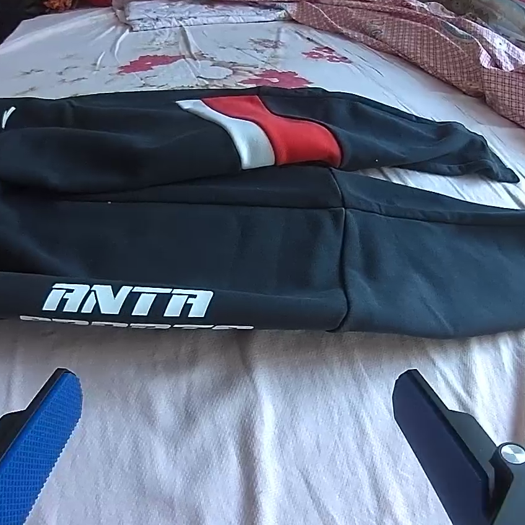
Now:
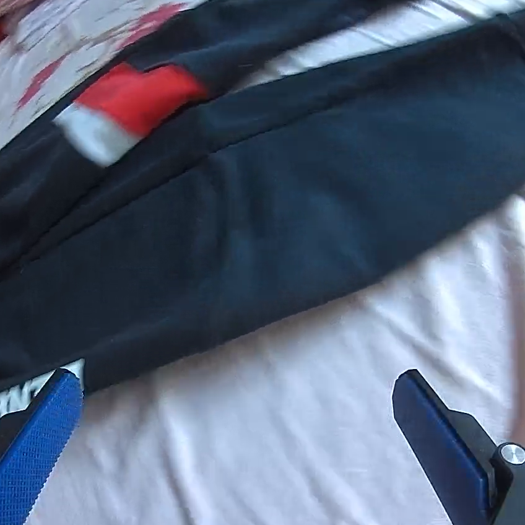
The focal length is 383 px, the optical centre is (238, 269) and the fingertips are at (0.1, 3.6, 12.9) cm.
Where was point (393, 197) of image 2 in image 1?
[462, 296]
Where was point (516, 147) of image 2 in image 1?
out of view
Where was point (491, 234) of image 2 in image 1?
[510, 345]
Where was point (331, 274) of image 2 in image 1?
[428, 322]
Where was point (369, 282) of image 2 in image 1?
[438, 340]
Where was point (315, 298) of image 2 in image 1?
[415, 332]
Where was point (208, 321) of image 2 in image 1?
[354, 312]
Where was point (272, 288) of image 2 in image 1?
[396, 313]
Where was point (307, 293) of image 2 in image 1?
[413, 327]
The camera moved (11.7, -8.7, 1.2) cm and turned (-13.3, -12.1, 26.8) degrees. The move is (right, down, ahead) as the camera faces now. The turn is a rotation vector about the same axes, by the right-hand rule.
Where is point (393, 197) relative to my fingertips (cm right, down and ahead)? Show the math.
Match in image 1: (462, 296)
Lens distortion: too large to triangulate
Estimated depth ≈ 20.2 cm
Right of the camera ≈ 8.8 cm
Down from the camera ≈ -4.1 cm
From the fingertips = (right, down, depth) - fingertips = (8.8, -4.1, 20.2) - (0.1, 3.6, 12.9) = (8.7, -7.7, 7.3) cm
Would the fingertips close on that exact spot? no
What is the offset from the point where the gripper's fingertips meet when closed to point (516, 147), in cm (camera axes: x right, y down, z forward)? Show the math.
Match in image 1: out of view, so can't triangulate
Estimated depth ≈ 18.3 cm
Right of the camera ≈ 17.2 cm
Down from the camera ≈ -7.6 cm
From the fingertips = (right, down, depth) - fingertips = (17.2, -7.6, 18.3) - (0.1, 3.6, 12.9) = (17.1, -11.2, 5.4) cm
Would the fingertips close on that exact spot? no
